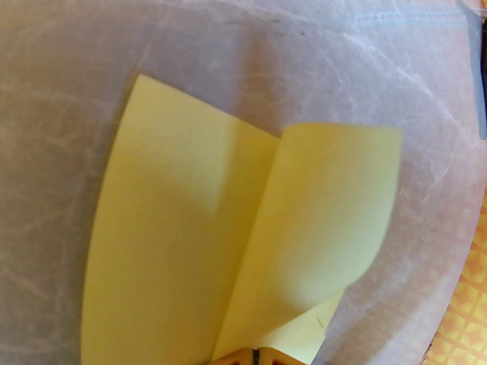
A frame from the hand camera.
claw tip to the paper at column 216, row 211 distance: 5.1 centimeters
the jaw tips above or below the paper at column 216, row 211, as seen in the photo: below
